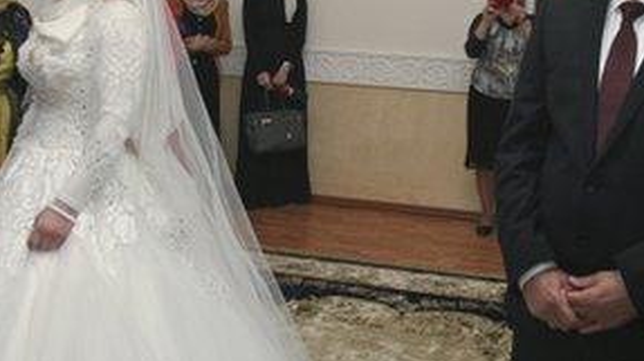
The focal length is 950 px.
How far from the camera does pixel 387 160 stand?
6397 mm

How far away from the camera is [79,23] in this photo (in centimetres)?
234

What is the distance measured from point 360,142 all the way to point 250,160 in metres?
0.75

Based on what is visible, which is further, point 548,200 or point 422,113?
point 422,113

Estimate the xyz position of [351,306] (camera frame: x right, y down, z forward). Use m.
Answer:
(0.13, 0.54, 4.18)

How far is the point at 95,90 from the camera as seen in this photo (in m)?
2.36

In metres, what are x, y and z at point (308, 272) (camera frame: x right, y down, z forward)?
(-0.06, 0.44, 4.70)

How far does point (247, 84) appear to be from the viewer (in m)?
6.36

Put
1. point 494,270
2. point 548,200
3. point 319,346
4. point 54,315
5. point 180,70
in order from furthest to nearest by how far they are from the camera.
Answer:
point 494,270 > point 319,346 > point 180,70 > point 54,315 > point 548,200

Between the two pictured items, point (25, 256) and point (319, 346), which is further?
point (319, 346)

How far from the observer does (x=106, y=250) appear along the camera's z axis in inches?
88.0

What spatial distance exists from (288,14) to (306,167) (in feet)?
3.37

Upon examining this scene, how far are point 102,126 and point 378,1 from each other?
4.22 metres

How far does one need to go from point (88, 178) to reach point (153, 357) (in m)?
0.45

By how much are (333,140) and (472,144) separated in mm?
1184

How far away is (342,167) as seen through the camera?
653 centimetres

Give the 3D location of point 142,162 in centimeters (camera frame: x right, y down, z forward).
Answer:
(-44, -5, 239)

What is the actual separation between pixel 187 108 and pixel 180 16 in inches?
144

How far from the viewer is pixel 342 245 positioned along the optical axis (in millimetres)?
5381

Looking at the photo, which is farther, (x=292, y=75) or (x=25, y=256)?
(x=292, y=75)

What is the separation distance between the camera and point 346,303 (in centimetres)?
421

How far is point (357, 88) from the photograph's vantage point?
6.41 metres

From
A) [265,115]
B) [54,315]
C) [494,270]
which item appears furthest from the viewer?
[265,115]
